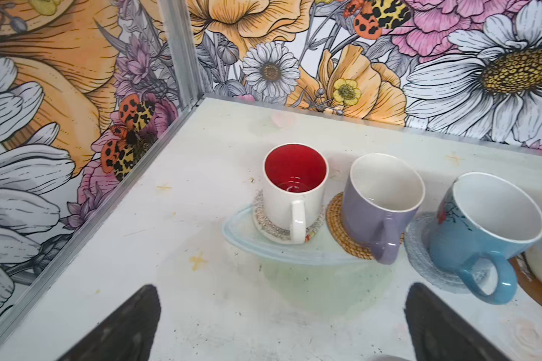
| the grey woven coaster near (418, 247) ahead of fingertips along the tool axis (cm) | 18.9 |
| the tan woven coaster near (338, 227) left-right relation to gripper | right |
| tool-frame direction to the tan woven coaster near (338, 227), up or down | down |
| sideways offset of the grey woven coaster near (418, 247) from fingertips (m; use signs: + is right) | +0.184 |
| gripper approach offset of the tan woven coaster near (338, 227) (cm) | 21.4 |
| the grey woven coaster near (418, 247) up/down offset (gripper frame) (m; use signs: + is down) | +0.167 |
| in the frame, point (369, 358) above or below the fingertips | below |
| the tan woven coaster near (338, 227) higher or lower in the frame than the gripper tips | higher |
